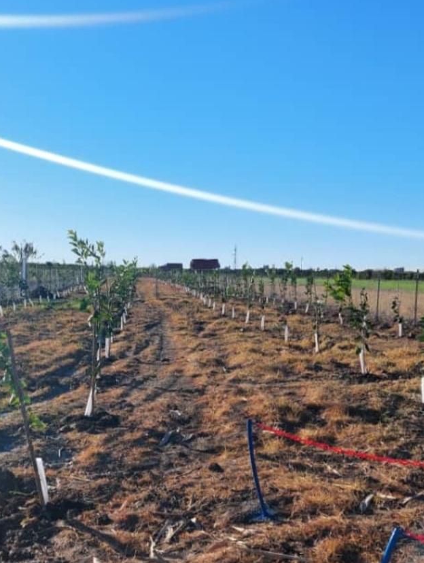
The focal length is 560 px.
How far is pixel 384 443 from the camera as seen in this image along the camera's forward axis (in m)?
7.90

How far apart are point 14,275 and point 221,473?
88.7 ft

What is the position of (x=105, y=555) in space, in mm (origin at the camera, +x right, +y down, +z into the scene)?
(-926, 2398, 4609)

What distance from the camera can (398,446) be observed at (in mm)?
7780

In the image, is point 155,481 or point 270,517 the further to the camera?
point 155,481

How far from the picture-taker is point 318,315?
17.9 meters

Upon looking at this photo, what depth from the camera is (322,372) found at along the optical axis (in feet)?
43.4

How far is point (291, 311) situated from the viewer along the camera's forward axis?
103 feet

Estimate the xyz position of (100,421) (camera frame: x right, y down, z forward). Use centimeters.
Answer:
(-189, 236, 917)

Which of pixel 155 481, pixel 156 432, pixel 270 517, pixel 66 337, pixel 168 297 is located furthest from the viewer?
pixel 168 297

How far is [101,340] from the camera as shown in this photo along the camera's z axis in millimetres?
14948

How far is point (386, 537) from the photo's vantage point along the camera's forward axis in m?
5.04

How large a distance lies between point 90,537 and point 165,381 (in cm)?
792

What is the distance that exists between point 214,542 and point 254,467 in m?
0.90

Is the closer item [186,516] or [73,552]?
[73,552]

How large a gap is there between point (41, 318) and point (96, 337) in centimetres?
1748

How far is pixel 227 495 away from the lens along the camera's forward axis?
6052 millimetres

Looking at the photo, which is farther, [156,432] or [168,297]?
[168,297]

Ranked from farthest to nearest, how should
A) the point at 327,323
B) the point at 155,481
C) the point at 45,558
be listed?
the point at 327,323 > the point at 155,481 > the point at 45,558

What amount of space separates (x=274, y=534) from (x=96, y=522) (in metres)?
1.78

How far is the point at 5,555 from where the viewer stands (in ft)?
15.1

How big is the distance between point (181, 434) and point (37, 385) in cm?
516

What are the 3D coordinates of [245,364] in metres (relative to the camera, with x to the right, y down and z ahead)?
(0.83, 2.10, 14.00)
